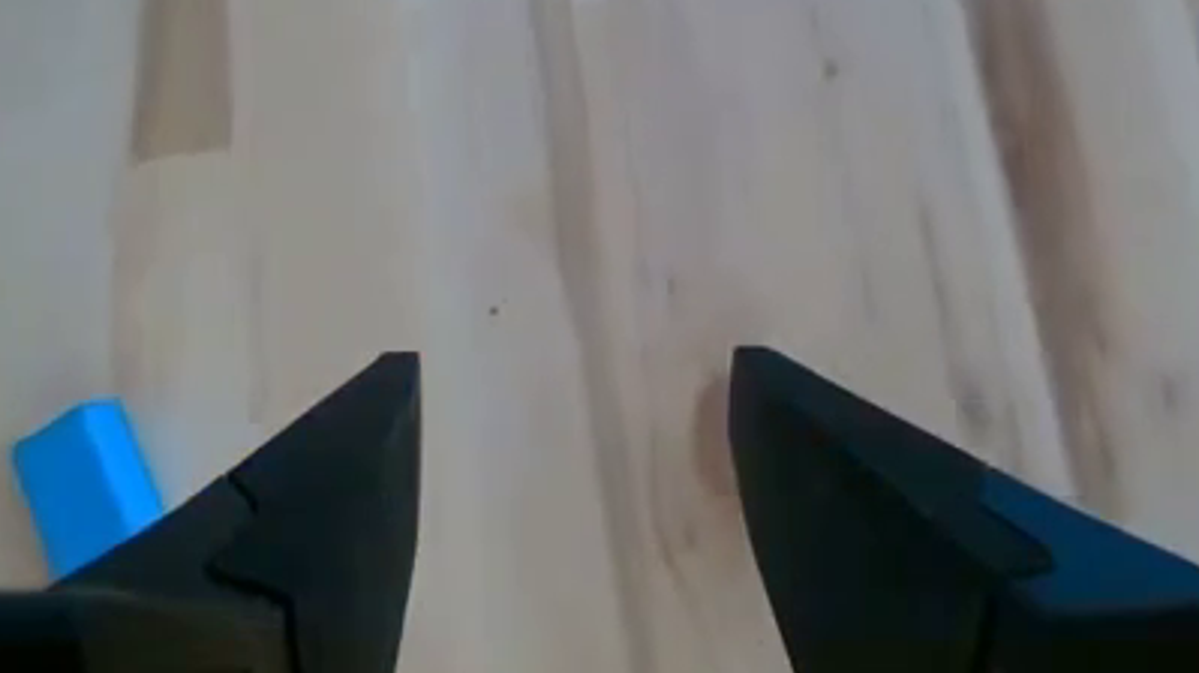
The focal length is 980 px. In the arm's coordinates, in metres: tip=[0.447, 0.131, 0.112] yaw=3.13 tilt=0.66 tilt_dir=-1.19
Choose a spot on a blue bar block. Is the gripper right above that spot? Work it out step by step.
Blue bar block: pixel (85, 473)
Where the gripper would land: (691, 425)
Gap right in the picture: about -0.144 m
Gap up in the picture: about -0.011 m
Picture right, in the arm's axes = (cos(yaw), sin(yaw)) = (cos(3.13), sin(3.13)) = (-1.000, 0.012)
Picture up, in the arm's axes = (-sin(yaw), cos(yaw)) = (-0.012, -1.000)
Move = gap right * picture right + gap up * picture up = -0.144 * (-1.000, 0.012) + (-0.011) * (-0.012, -1.000) = (0.144, 0.009) m
Goal = tip + move = (0.447, 0.131) + (0.144, 0.009) = (0.591, 0.140) m
Distance to move = sqrt(0.144^2 + 0.009^2) = 0.144 m
Lined up (within 0.02 m)? 0.144 >= 0.02, so no
